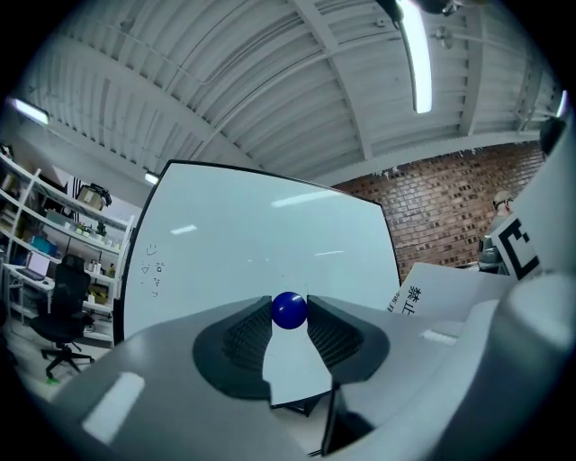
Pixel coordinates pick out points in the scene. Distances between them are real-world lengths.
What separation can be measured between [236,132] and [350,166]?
1.54m

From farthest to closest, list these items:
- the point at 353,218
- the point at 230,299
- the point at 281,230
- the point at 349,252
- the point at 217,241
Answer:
the point at 353,218 > the point at 349,252 > the point at 281,230 > the point at 217,241 > the point at 230,299

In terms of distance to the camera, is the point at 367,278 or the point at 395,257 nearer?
the point at 367,278

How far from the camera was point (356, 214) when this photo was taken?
637mm

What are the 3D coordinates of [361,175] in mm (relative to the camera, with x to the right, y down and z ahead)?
(918, -679, 1513)

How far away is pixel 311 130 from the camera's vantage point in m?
1.41

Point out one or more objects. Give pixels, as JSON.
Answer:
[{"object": "blue ball", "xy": [288, 310]}]

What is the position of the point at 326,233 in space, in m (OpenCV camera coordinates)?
(0.153, 0.018, 0.531)

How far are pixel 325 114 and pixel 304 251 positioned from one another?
62.60 inches

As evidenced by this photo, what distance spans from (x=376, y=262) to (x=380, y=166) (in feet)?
4.74

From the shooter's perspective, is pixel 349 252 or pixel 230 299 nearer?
pixel 230 299

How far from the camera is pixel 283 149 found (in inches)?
65.67

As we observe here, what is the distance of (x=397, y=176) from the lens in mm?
1256

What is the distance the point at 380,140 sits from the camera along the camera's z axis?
1.41 meters

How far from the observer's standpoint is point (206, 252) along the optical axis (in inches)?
14.45

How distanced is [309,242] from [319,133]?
158.6 centimetres

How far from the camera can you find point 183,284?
31.1 centimetres

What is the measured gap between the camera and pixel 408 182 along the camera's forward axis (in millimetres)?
1168
